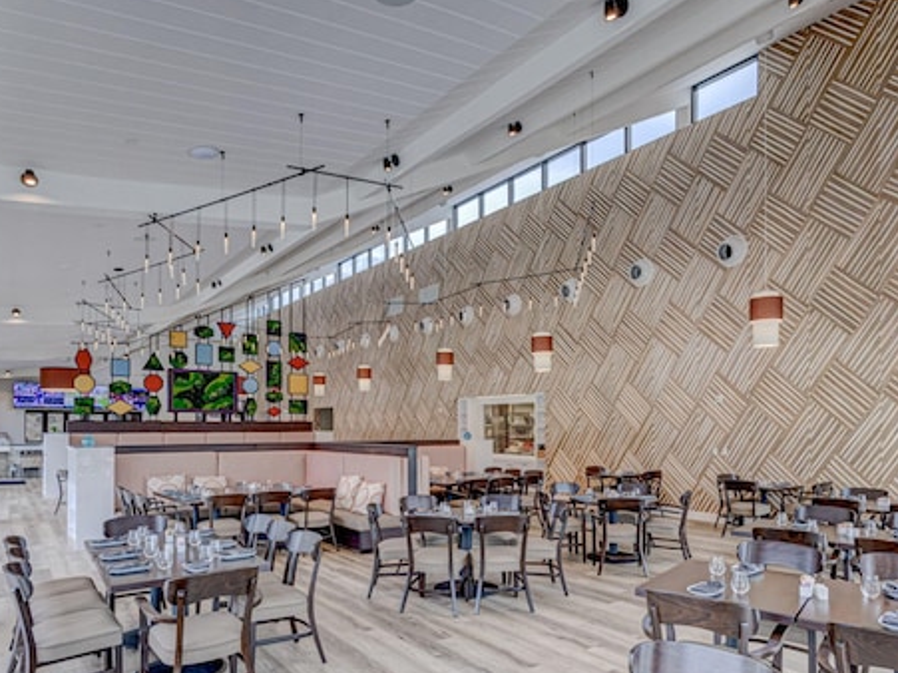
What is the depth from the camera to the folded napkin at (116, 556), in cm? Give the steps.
Opposite edges: (98, 558), (140, 554)
Actual size parallel to the image plane ~ 28.3 cm
Apparent size = sqrt((140 - 98)**2 + (558 - 554)**2) = 42 px
Focal length ~ 640 px
Distance = focal length * actual size / apparent size = 640 * 28.3 / 42 = 431.2 cm
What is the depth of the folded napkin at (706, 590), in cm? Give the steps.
Opposite edges: (687, 587), (724, 592)
Actual size parallel to the image plane ~ 19.2 cm
Apparent size = sqrt((724 - 687)**2 + (592 - 587)**2) = 37 px
Distance = focal length * actual size / apparent size = 640 * 19.2 / 37 = 332.1 cm
